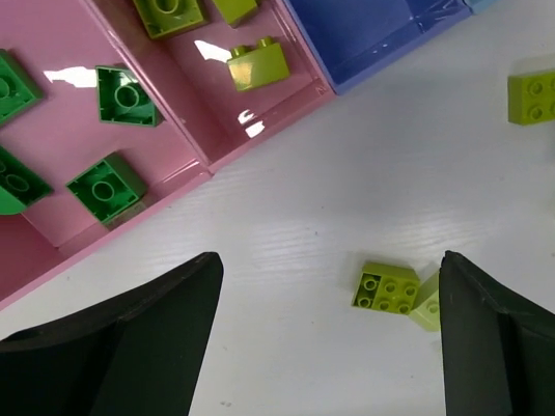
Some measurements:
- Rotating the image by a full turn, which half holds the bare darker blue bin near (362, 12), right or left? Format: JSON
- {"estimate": "right"}
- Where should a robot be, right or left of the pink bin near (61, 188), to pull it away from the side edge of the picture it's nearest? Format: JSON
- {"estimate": "right"}
